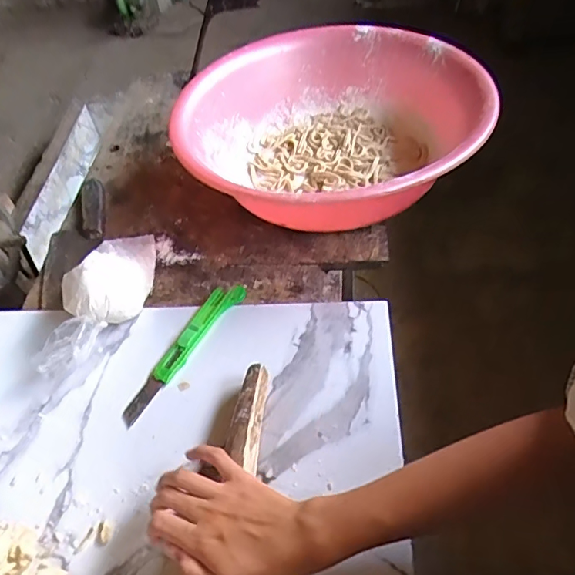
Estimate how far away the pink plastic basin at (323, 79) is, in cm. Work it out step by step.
Edges: (167, 124), (496, 124)
Real span ≈ 45.9 cm
Apparent span = 496 - 167 = 329 px
Focal length ≈ 490 px
Depth = focal length * real span / apparent span = 490 * 45.9 / 329 = 68.4 cm
